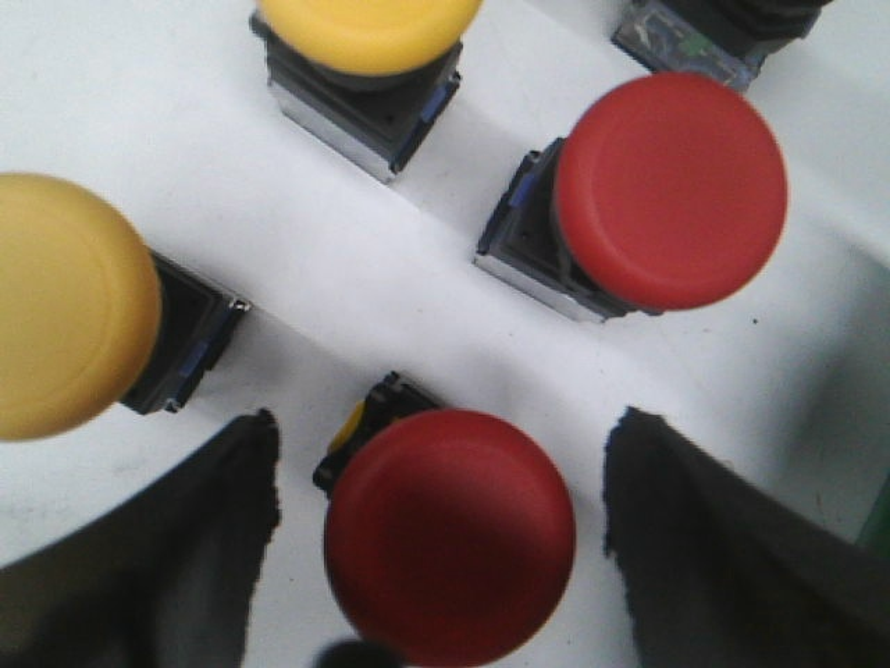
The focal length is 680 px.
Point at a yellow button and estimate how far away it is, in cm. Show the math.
Pixel: (78, 277)
Opposite edges: (80, 188), (80, 422)
Span in pixels = 422 − 188 = 234 px
Actual span ≈ 3.3 cm
Depth = focal length × actual span ÷ span in pixels = 680 × 3.3 ÷ 234 = 9.6 cm
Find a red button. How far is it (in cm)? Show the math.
Pixel: (672, 191)
Opposite edges: (642, 79), (699, 305)
Span in pixels = √((699 − 642)² + (305 − 79)²) = 233 px
Actual span ≈ 3.8 cm
Depth = focal length × actual span ÷ span in pixels = 680 × 3.8 ÷ 233 = 11.1 cm
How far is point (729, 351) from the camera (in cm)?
19.1
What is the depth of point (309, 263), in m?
0.18
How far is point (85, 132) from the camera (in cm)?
17.1
